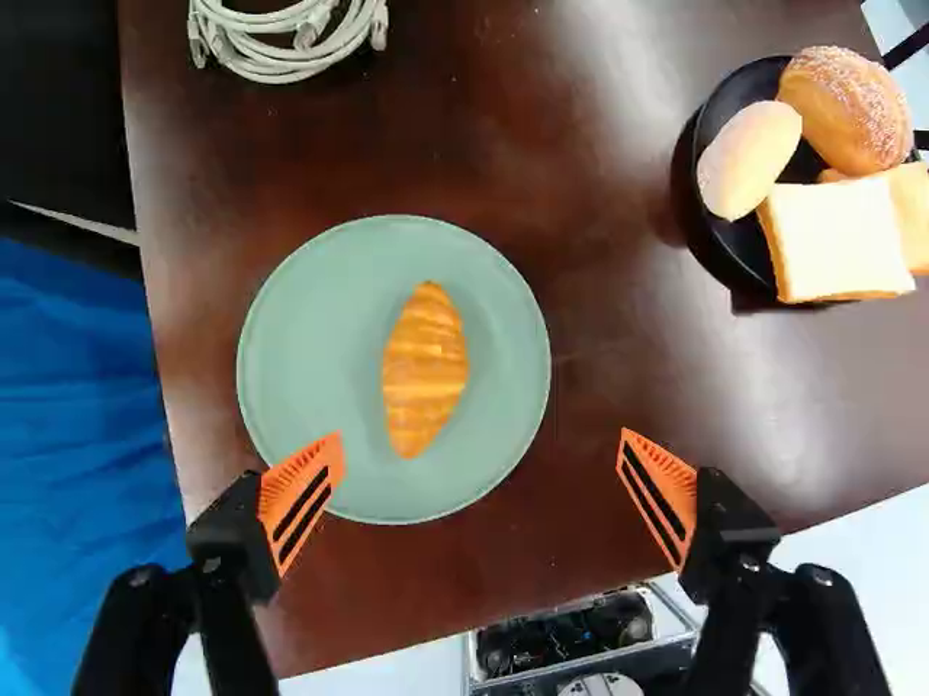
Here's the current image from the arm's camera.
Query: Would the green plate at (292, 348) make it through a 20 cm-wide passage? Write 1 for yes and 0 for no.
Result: 0
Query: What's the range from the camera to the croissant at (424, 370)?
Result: Roughly 26 cm.
